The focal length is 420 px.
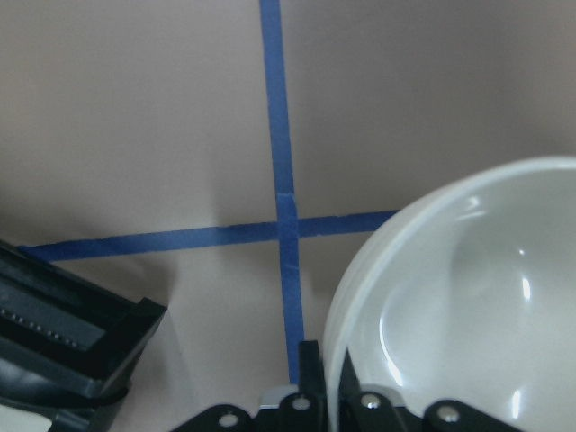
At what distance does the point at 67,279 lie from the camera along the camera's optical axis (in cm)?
20.4

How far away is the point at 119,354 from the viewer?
0.161m

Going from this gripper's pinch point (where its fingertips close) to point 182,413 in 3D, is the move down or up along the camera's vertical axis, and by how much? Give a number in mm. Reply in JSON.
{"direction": "down", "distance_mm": 48}

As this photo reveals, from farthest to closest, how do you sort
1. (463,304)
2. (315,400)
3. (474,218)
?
(463,304) > (474,218) > (315,400)

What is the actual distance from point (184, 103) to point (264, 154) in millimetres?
47

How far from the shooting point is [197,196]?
0.213 metres

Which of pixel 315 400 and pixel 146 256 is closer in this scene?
pixel 315 400

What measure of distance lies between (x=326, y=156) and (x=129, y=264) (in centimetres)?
11.6

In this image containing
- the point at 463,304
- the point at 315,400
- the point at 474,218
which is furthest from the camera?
the point at 463,304

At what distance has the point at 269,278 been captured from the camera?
0.219 metres

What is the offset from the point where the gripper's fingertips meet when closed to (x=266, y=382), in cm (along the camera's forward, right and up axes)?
(6.5, -2.5, -3.1)

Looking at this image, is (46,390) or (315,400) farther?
(46,390)

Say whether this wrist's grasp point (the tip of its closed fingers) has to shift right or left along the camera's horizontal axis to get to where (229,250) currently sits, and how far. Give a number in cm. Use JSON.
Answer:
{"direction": "left", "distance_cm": 4.4}

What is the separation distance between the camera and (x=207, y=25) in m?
0.204

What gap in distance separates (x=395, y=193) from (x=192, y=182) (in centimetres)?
10.5

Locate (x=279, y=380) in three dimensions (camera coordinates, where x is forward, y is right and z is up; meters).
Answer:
(0.225, -0.006, -0.088)

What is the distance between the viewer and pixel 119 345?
16.7 centimetres

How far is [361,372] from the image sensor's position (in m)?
0.187

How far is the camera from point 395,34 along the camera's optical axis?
207mm

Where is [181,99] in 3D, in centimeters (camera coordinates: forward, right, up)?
(20.7, -5.4, 5.9)

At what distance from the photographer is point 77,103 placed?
206mm

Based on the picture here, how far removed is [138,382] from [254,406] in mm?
63

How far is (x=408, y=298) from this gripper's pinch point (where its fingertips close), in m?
0.062

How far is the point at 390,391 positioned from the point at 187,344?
0.128m

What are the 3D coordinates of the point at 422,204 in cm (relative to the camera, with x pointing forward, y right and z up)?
(14.6, 4.6, 0.5)

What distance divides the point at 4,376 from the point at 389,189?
0.202 meters
